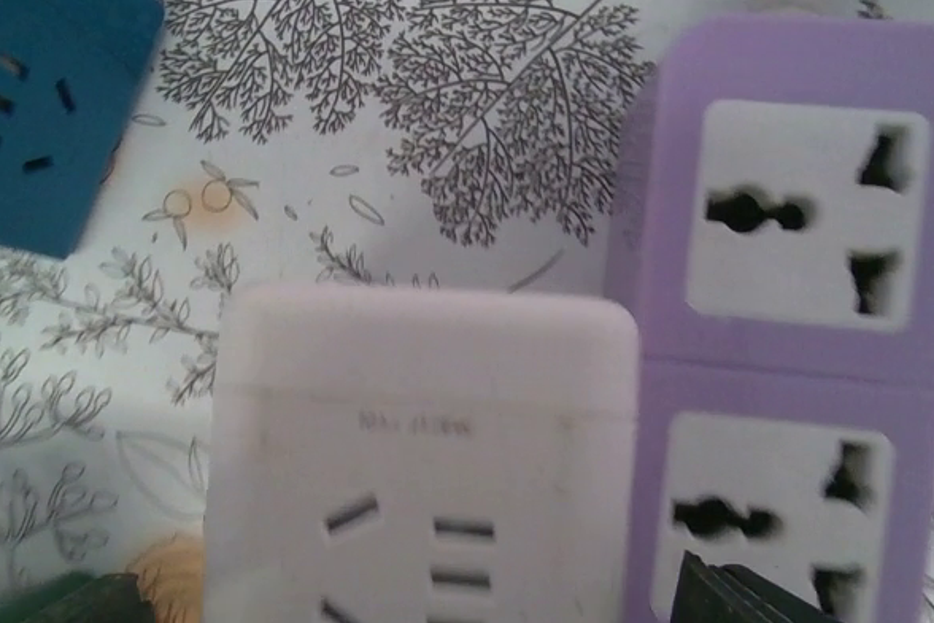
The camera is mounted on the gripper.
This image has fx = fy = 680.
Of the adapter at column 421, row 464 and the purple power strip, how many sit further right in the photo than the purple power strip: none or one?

none

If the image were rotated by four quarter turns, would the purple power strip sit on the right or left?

right

